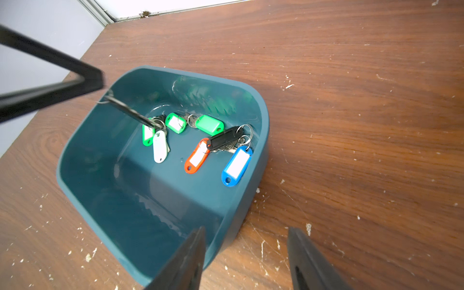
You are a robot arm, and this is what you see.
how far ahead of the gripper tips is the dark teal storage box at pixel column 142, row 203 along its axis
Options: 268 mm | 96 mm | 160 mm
96 mm
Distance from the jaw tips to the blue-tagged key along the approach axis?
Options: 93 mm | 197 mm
93 mm
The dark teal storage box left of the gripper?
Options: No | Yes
Yes
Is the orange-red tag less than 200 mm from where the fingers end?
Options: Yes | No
Yes
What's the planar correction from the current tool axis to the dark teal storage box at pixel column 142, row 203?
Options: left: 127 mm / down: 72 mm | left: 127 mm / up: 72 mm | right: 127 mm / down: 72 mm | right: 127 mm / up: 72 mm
left: 127 mm / down: 72 mm
